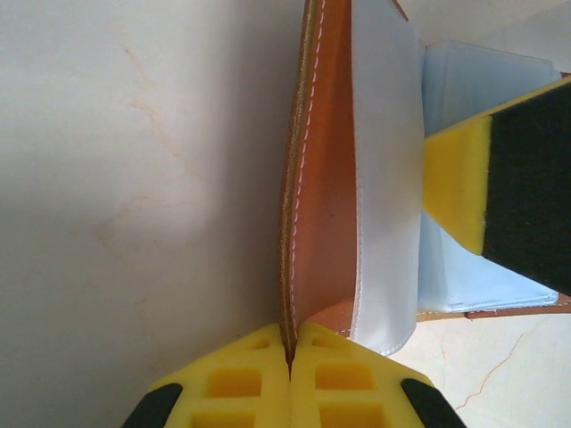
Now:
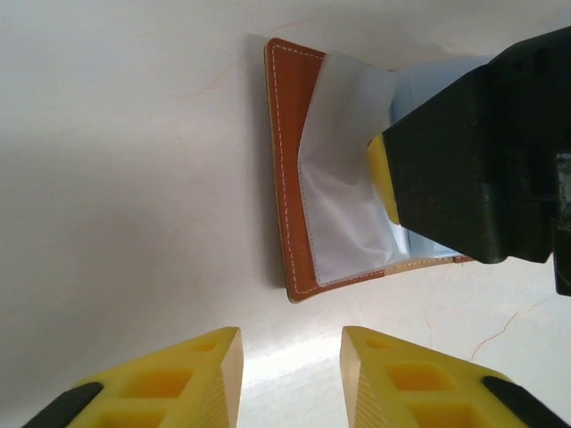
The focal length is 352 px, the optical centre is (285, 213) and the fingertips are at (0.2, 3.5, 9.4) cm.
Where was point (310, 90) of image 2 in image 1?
[349, 24]
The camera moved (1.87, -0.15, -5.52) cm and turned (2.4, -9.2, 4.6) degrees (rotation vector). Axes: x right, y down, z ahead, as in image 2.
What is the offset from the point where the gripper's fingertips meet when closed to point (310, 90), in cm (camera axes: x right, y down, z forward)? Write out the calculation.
Same point in image 1: (349, 24)
Lens distortion: small
Corrected for the turn = (349, 24) rotated by (-2.4, 9.2, -4.6) degrees = (392, 29)
Parallax in x = 392 − 310 = 82 px
Pixels from centre = 392 − 285 = 107 px
Depth = (focal length × move right − pixels from centre × move ahead) / parallax = (352 × 1.87 − 107 × (-5.52)) / 82 = (658.24 − (-590.64)) / 82 = 1248.88 / 82 = 15.2 cm
Right of the camera = (x − centre x) × depth / focal length = (310 − 285) × 15.2 / 352 = 1.1 cm
Down from the camera = (y − centre y) × depth / focal length = (90 − 213) × 15.2 / 352 = -5.3 cm
From the fingertips = (right, down, depth) − fingertips = (1.1, -5.3, 15.2) − (0.2, 3.5, 9.4) = (0.9, -8.8, 5.8) cm
Between the fingers? no
